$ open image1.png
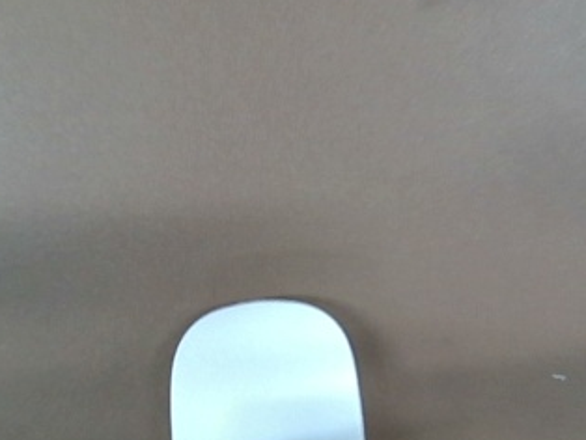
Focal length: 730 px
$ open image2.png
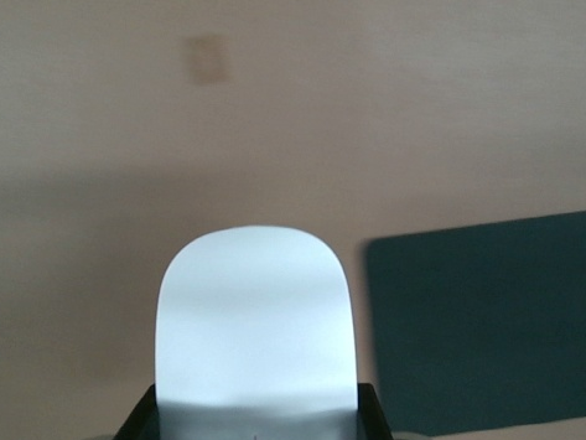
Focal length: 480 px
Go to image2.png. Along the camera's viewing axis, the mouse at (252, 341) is 14.3 cm out.
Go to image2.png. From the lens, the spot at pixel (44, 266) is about 33.0 cm away.
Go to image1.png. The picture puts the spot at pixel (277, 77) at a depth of 21.9 cm.
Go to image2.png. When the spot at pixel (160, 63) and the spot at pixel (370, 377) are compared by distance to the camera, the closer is the spot at pixel (160, 63).
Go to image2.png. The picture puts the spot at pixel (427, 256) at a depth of 33.5 cm.
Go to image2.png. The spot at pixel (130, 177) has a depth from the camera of 31.8 cm.
